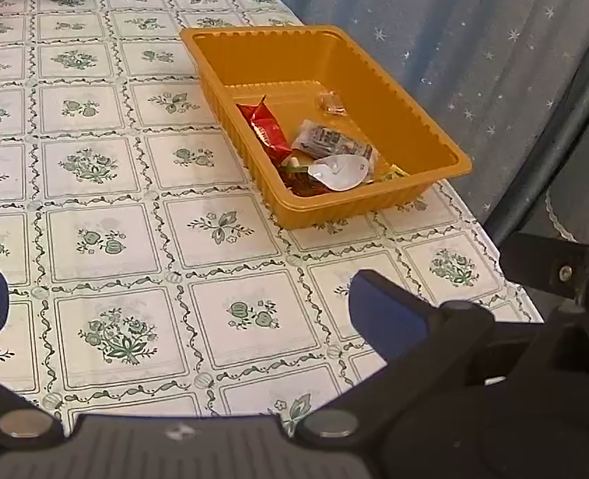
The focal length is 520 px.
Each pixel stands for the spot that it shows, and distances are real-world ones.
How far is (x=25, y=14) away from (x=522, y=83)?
45.82 inches

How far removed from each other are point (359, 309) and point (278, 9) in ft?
2.25

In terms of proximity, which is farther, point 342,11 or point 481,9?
point 481,9

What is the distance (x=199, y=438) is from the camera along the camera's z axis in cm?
6.3

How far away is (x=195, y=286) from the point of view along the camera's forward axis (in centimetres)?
38.8

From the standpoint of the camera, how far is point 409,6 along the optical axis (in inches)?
39.10

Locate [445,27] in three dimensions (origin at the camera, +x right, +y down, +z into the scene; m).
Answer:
(0.383, -0.484, 1.154)

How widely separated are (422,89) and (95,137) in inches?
40.18

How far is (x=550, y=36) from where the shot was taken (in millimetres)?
1121

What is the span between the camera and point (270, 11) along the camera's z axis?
28.48 inches

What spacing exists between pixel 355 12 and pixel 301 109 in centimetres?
57.6

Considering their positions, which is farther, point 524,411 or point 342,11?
point 342,11

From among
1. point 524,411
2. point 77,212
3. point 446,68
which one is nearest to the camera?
point 524,411

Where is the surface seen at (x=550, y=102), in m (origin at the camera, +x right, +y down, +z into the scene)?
(0.682, -0.315, 1.217)

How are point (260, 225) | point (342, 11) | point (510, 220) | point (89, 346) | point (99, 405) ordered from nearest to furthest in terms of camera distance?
1. point (99, 405)
2. point (89, 346)
3. point (260, 225)
4. point (342, 11)
5. point (510, 220)

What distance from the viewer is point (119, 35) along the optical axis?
1.905 ft

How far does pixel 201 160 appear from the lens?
0.48 m

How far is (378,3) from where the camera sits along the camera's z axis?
1.01 metres

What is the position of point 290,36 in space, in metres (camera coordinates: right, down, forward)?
(0.001, -0.231, 0.572)

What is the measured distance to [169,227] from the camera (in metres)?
0.42

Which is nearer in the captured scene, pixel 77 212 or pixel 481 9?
pixel 77 212

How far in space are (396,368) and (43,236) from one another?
1.173 ft

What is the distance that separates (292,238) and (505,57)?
103.3 cm
